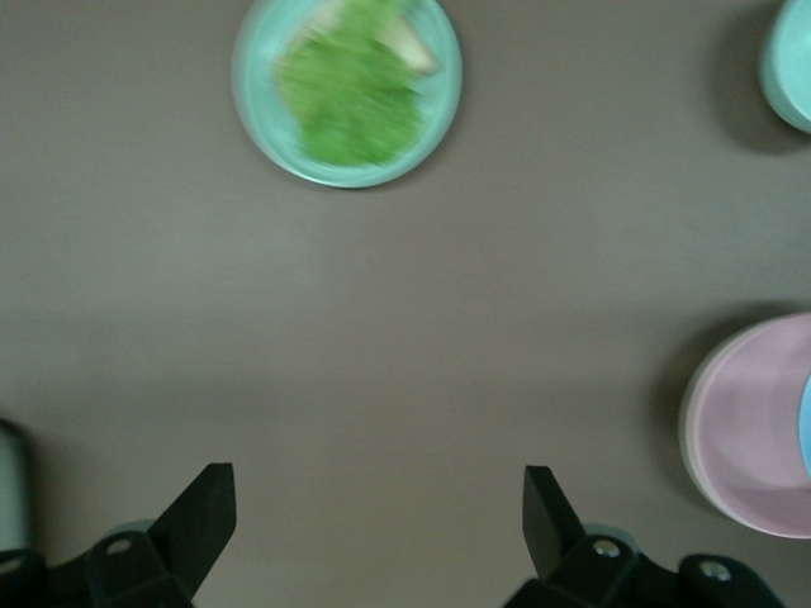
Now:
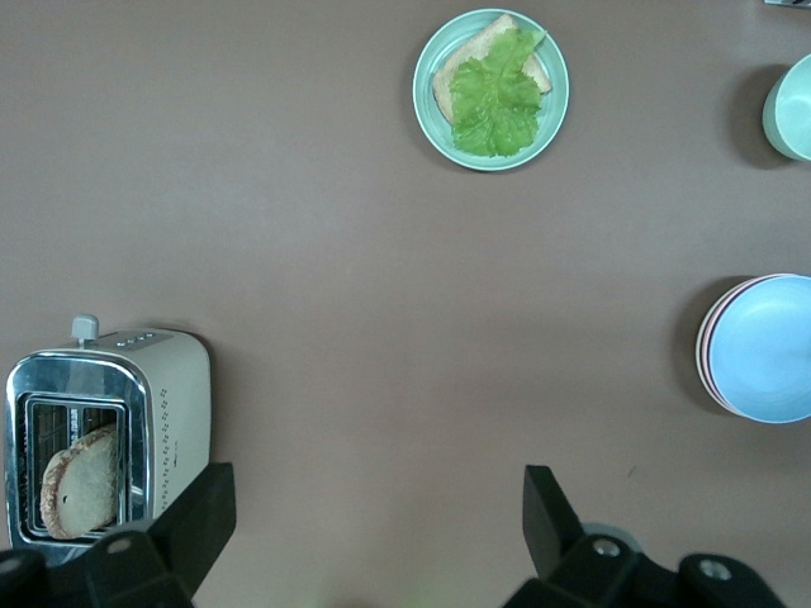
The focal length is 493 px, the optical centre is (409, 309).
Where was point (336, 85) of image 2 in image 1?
[154, 89]
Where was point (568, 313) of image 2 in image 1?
[490, 379]
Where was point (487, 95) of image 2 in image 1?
[341, 82]
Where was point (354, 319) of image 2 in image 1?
[198, 398]
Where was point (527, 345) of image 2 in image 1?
[435, 425]
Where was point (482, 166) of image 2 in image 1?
[348, 182]
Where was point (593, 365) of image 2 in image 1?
[533, 452]
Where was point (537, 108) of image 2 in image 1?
[418, 94]
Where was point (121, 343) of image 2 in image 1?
out of view
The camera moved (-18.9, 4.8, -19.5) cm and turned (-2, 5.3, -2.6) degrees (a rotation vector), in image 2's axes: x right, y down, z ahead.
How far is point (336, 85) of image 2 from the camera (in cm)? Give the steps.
Same point in image 1: (154, 89)
Lens distortion: small
Without the rotation = (154, 89) rotated by (2, -5.3, 2.6) degrees = (100, 42)
Shift in x = 100 - 336 = -236 px
Pixels from centre = 100 - 409 = -309 px
Depth = (focal length · move right - pixels from centre · move ahead) / shift = (493 · (-18.9) - (-309) · (-19.5)) / (-236) = (-9317.7 - 6025.5) / (-236) = -15343.2 / (-236) = 65.0 cm
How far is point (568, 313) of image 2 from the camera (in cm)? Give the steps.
Same point in image 1: (490, 379)
Lens distortion: small
Without the rotation = (490, 379) rotated by (2, -5.3, 2.6) degrees = (441, 363)
Shift in x = 441 - 568 = -127 px
Pixels from centre = 441 - 409 = 32 px
Depth = (focal length · move right - pixels from centre · move ahead) / shift = (493 · (-18.9) - 32 · (-19.5)) / (-127) = (-9317.7 - (-624)) / (-127) = -8693.7 / (-127) = 68.5 cm
